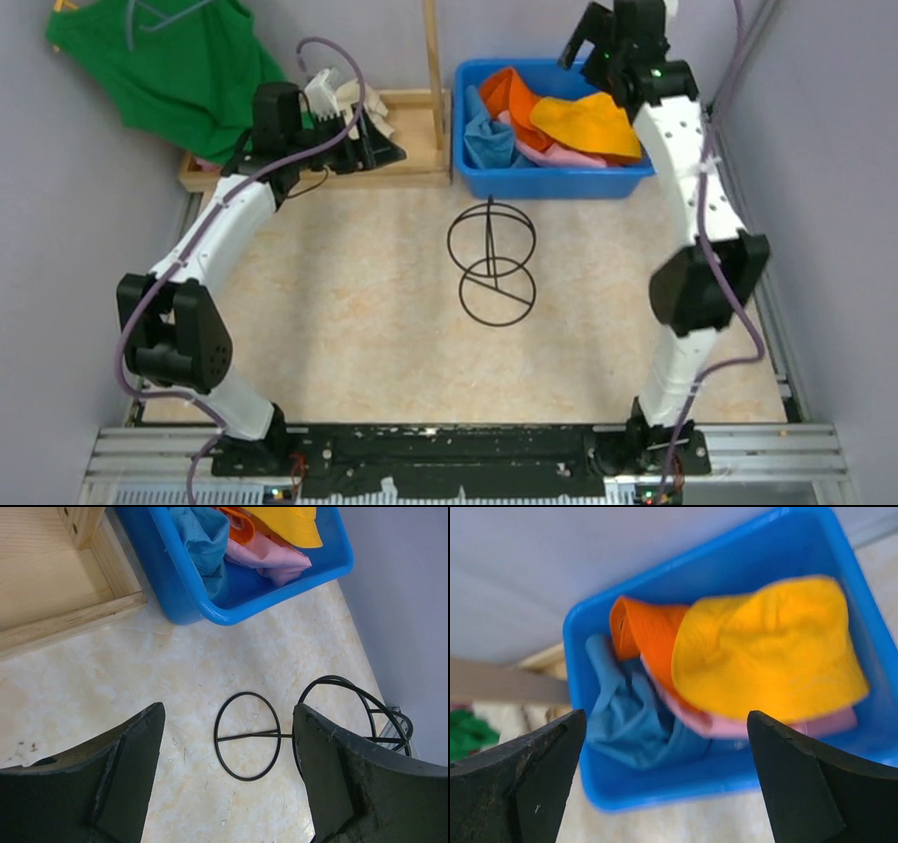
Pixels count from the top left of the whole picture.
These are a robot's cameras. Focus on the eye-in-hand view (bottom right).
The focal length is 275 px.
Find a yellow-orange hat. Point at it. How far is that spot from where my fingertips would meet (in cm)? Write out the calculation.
Where the fingertips would meet: pixel (667, 714), depth ≈ 14.9 cm
Yellow-orange hat: pixel (768, 650), depth ≈ 30.9 cm
Forward = object depth − fingertip depth = 30.9 − 14.9 = 16.0 cm
Right of the fingertips ≈ 11.1 cm
Down from the fingertips ≈ -5.0 cm
Total distance = √(forward² + right² + down²) = √(16.0² + 11.1² + (-5.0)²) = 20.1 cm
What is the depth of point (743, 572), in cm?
39.5
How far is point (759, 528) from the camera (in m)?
0.328
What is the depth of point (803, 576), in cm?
39.5
